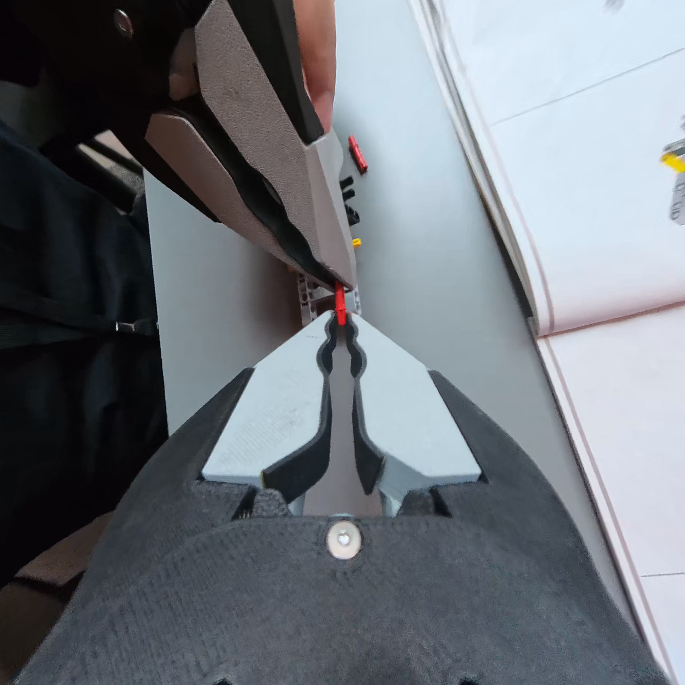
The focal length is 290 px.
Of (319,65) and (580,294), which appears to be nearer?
(319,65)

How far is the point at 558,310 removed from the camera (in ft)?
0.477

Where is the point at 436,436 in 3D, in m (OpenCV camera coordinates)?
(0.024, 0.024, 0.073)

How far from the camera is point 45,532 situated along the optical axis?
0.706 ft

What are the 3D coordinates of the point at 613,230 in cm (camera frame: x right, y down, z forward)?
(13.3, -5.5, 14.1)

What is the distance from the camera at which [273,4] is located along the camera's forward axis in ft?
0.249

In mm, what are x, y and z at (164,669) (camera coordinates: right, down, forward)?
(-23, 42, 37)

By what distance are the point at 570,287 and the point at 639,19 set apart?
140 mm

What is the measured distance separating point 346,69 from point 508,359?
0.216 m

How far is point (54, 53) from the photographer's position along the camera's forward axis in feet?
0.334

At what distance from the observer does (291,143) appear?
9.8cm

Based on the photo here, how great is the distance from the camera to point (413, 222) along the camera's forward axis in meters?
0.181

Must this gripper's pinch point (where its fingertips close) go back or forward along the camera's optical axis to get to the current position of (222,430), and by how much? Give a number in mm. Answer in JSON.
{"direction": "back", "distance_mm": 79}

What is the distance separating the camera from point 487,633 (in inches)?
1.58

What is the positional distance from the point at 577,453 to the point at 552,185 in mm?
142

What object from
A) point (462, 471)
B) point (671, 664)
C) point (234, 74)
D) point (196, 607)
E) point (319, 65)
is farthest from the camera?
point (671, 664)

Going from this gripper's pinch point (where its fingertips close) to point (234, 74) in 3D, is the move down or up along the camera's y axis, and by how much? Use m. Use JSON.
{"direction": "up", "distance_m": 0.070}

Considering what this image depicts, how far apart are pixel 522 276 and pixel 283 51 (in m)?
0.140

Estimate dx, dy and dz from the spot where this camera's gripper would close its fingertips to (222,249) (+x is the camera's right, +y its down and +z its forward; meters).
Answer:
(-0.092, -0.058, 0.069)

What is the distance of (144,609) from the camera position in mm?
42

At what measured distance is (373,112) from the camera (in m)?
0.189

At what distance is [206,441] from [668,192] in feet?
0.730

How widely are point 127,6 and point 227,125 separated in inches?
1.42

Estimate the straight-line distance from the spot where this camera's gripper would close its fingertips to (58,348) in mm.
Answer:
223

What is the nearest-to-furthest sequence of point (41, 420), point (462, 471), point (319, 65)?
point (462, 471) → point (319, 65) → point (41, 420)

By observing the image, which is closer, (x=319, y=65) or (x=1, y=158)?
(x=319, y=65)

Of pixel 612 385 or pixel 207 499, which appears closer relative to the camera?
pixel 207 499
